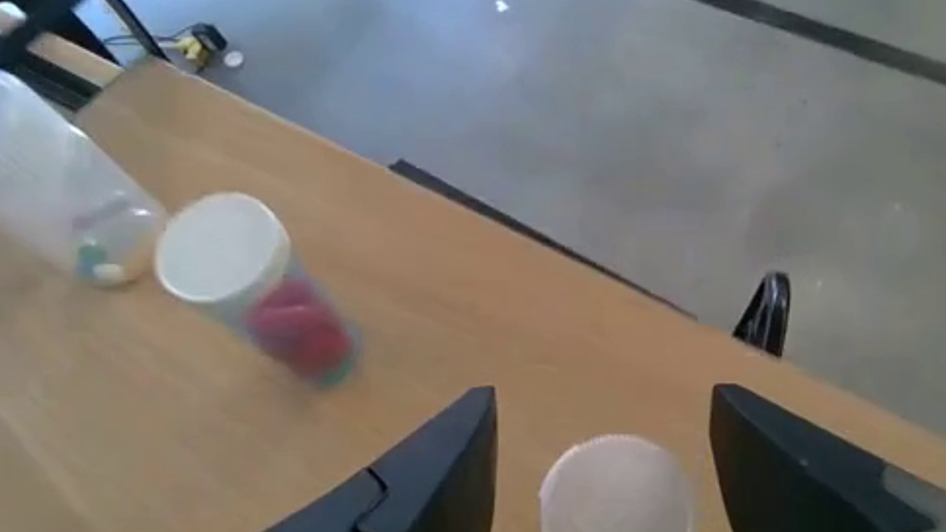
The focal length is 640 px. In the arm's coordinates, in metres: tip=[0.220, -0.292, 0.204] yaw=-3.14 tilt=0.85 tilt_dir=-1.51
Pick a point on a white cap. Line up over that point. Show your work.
White cap: at (616, 509)
Spot straight below the gripper: (614, 418)
Gap right in the image ≈ 0.000 m
Gap up in the image ≈ -0.016 m
Image right, in the arm's axes = (cos(yaw), sin(yaw)) = (cos(-3.14), sin(-3.14)) = (-1.000, -0.002)
Image up, in the arm's axes = (-sin(yaw), cos(yaw)) = (0.002, -1.000)
Move = gap right × image right + gap up × image up = 0.000 × (-1.000, -0.002) + (-0.016) × (0.002, -1.000) = (0.000, 0.016) m
Goal = tip + move = (0.220, -0.292) + (0.000, 0.016) = (0.220, -0.276) m
Distance to move = √(0.000² + 0.016²) = 0.016 m
Lined up before moving (within 0.02 m)? 0.016 < 0.02, so yes
